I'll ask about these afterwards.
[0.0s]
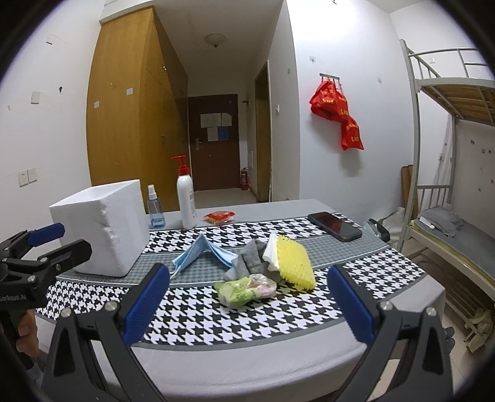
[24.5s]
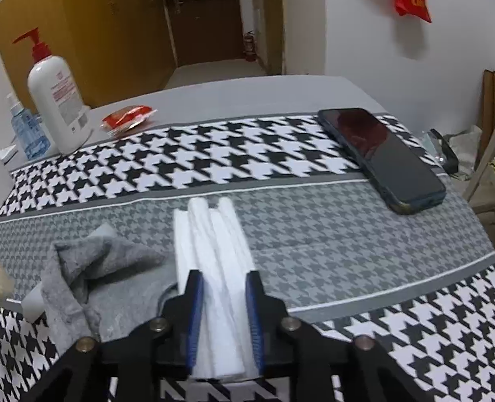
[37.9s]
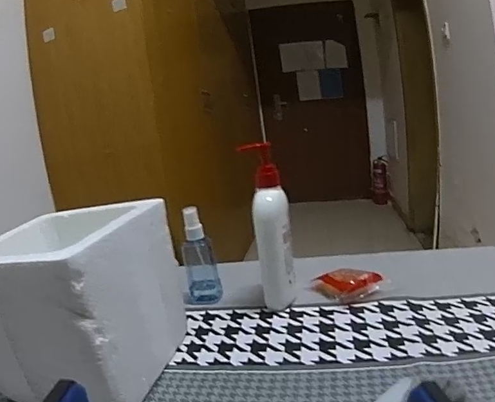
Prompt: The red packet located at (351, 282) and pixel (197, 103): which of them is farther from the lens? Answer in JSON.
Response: {"answer": "pixel (197, 103)"}

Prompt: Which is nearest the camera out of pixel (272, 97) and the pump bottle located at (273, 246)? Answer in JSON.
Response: {"answer": "pump bottle located at (273, 246)"}

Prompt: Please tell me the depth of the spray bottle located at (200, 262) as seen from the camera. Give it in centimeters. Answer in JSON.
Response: {"answer_cm": 50.9}

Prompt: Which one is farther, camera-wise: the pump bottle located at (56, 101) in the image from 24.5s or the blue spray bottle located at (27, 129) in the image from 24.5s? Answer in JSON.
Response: {"answer": "blue spray bottle"}

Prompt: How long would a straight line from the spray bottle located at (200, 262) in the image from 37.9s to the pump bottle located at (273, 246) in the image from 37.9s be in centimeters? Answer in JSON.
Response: {"answer_cm": 11.3}

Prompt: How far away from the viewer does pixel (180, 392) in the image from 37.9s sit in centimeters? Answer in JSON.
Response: {"answer_cm": 33.6}

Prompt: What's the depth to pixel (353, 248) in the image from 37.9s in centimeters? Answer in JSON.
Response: {"answer_cm": 269.4}

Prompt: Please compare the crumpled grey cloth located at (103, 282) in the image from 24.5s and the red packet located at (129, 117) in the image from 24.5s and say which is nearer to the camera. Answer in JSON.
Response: {"answer": "crumpled grey cloth"}

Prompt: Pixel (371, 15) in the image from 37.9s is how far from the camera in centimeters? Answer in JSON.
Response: {"answer_cm": 320.3}

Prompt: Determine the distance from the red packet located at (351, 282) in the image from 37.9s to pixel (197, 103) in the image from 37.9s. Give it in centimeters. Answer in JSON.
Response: {"answer_cm": 170.7}

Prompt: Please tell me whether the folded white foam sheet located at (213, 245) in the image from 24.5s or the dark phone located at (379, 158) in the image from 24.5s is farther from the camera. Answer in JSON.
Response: {"answer": "dark phone"}

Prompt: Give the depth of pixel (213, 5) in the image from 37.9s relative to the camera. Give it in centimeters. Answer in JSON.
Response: {"answer_cm": 248.3}

